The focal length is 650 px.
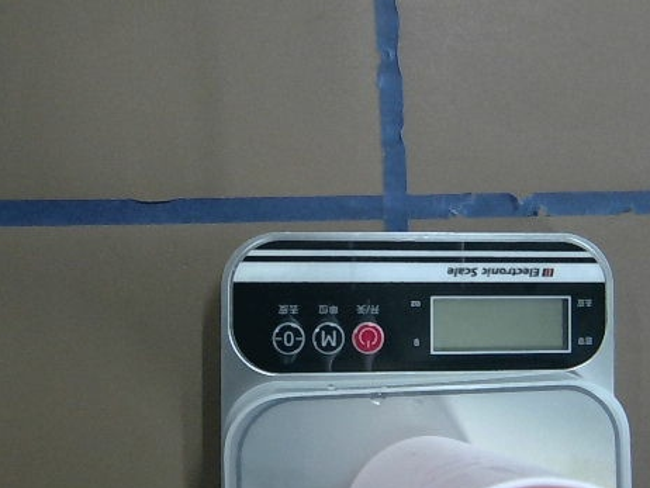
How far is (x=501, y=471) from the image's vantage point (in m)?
0.186

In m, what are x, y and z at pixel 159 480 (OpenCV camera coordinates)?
(-0.064, 0.091, 0.248)

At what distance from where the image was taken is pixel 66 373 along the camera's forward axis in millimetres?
246

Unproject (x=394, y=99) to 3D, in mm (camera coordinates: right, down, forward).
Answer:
(28, -58, 268)

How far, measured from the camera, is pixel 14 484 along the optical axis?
0.793 ft

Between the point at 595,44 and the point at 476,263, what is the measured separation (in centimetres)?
11.3

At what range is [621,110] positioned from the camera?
0.917 feet

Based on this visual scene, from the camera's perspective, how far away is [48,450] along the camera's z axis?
24.4 centimetres

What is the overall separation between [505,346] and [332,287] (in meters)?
0.069

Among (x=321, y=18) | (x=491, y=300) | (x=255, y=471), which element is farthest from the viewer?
(x=321, y=18)

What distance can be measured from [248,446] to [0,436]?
0.100 m

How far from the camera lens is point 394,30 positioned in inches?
10.61

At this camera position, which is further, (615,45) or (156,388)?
(615,45)

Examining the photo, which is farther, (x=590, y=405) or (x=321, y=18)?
(x=321, y=18)

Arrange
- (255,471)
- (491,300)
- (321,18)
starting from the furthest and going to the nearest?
(321,18) → (491,300) → (255,471)

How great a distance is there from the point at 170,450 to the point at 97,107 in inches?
5.33

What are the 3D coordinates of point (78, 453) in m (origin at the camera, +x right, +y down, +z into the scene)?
(-0.094, 0.080, 0.245)

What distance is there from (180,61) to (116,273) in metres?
0.086

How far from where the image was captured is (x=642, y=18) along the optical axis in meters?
0.283

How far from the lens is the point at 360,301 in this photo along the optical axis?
0.239m

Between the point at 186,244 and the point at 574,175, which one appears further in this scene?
the point at 574,175

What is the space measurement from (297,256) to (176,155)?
6.4cm

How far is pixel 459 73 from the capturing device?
27.2 cm
